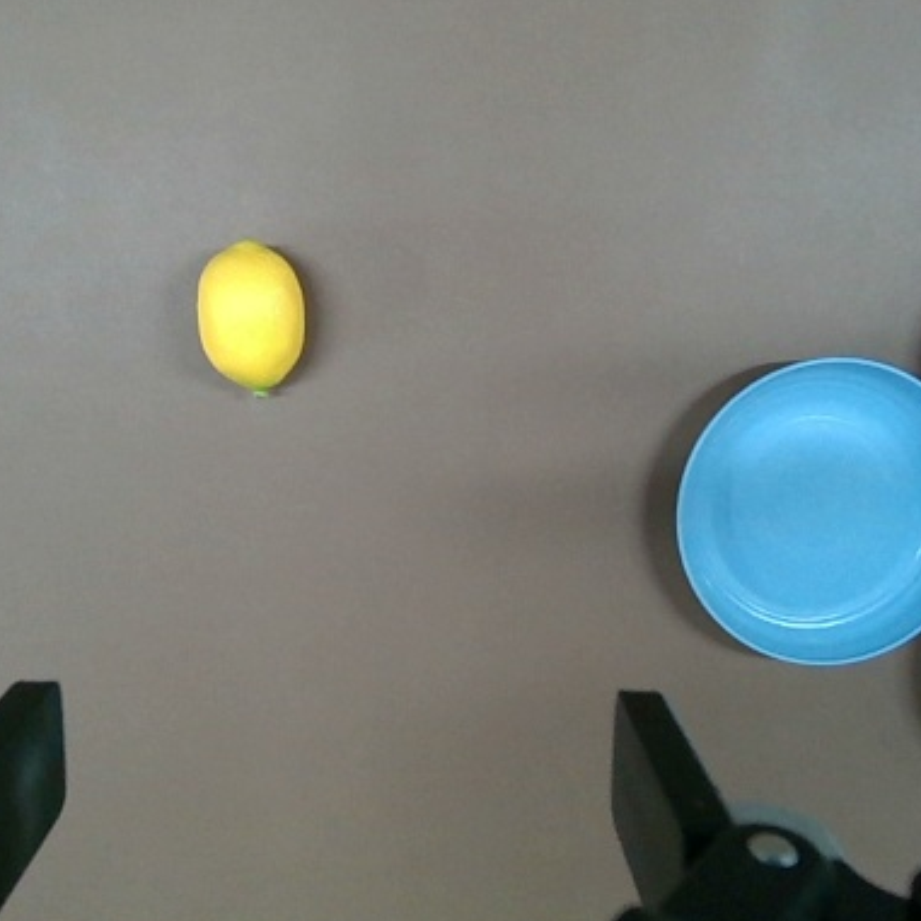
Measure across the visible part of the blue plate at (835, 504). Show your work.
Real span: about 19.4 cm
Opposite edges: (831, 358), (831, 663)
Span in pixels = 663 - 358 = 305 px
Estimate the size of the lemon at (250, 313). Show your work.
Real span: about 8.7 cm
Opposite edges: (250, 240), (250, 387)
Span in pixels = 387 - 240 = 147 px
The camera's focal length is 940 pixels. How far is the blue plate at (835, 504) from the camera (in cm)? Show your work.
Distance = focal length * real span / span in pixels = 940 * 19.4 / 305 = 59.8 cm
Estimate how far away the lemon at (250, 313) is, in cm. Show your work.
Distance = focal length * real span / span in pixels = 940 * 8.7 / 147 = 55.6 cm
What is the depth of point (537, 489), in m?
0.604
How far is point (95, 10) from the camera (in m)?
0.574
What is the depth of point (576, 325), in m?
0.595
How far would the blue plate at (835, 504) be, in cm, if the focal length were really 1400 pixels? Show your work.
Distance = focal length * real span / span in pixels = 1400 * 19.4 / 305 = 89.0 cm
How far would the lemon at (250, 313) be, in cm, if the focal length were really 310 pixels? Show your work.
Distance = focal length * real span / span in pixels = 310 * 8.7 / 147 = 18.3 cm
